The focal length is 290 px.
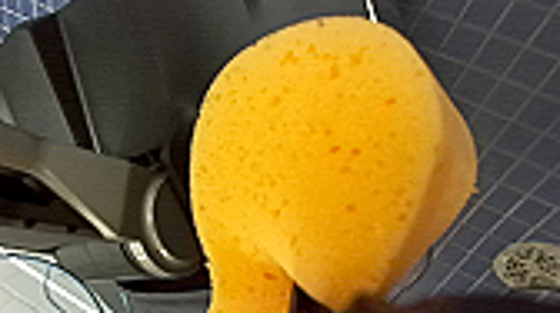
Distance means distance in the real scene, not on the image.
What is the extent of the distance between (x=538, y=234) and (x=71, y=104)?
32.77 inches

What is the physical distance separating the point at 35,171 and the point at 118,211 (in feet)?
0.239

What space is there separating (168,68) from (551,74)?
56.2 centimetres

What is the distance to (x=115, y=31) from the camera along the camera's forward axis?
39.2 cm

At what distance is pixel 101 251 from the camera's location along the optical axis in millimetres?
293

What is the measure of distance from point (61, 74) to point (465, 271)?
0.828 m

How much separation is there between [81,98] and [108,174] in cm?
24.1

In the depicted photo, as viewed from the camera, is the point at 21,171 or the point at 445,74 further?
the point at 445,74

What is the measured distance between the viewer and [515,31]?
434mm

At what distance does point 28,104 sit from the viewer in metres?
0.434

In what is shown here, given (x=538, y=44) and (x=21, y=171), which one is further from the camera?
(x=538, y=44)

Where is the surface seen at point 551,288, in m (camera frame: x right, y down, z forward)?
(0.558, 0.258, 0.576)

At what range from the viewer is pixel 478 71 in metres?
0.469

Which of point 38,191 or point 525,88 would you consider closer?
point 38,191

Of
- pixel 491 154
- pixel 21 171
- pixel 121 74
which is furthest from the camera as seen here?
pixel 491 154

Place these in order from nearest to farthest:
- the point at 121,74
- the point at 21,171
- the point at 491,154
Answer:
1. the point at 21,171
2. the point at 121,74
3. the point at 491,154

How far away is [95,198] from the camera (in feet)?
0.843

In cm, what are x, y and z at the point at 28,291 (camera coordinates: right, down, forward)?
(-86.7, 47.1, 102.6)

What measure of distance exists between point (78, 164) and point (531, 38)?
0.612 metres

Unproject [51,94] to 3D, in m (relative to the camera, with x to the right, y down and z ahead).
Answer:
(-0.313, -0.091, 0.411)

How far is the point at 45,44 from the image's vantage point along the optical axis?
0.410m

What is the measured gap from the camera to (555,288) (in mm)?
574

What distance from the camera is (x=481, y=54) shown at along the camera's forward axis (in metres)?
0.459
